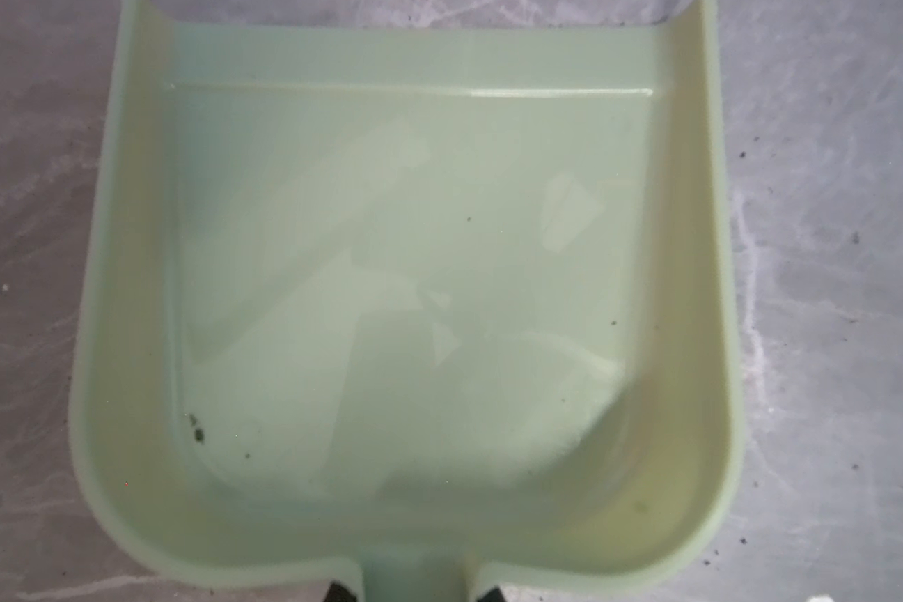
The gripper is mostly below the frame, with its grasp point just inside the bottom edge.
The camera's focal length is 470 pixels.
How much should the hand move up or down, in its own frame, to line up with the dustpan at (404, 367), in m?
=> 0.029 meters up
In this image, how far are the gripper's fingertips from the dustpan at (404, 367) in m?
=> 0.043 meters
